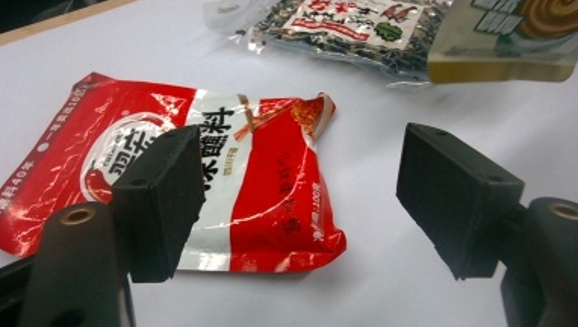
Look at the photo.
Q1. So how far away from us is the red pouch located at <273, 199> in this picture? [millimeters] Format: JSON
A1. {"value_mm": 189}

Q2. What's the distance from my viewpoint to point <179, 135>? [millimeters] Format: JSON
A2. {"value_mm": 101}

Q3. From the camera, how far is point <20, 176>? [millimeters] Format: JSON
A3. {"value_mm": 213}

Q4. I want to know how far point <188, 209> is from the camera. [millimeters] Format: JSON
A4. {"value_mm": 95}

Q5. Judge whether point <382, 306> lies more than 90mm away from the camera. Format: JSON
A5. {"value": true}

